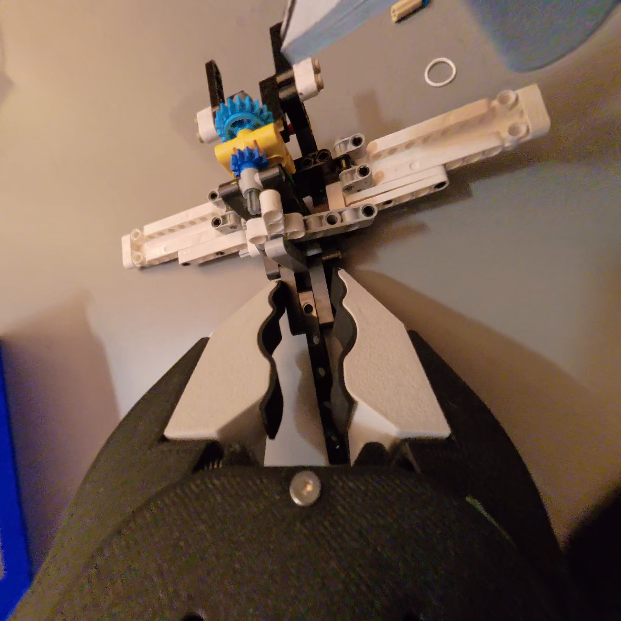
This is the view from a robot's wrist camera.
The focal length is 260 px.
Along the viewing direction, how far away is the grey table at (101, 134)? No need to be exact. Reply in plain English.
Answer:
From where the picture was taken, the grey table at (101, 134) is about 8 inches away.
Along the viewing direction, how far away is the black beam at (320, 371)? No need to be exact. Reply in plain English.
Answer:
From where the picture was taken, the black beam at (320, 371) is about 5 inches away.
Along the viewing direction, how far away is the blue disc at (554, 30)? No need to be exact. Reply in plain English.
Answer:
From where the picture was taken, the blue disc at (554, 30) is about 3 inches away.
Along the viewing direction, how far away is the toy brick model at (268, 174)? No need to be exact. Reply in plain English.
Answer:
From where the picture was taken, the toy brick model at (268, 174) is about 4 inches away.
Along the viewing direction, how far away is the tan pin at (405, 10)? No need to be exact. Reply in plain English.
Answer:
From where the picture was taken, the tan pin at (405, 10) is about 6 inches away.
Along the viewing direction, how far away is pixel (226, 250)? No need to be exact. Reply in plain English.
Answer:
From where the picture was taken, pixel (226, 250) is about 6 inches away.
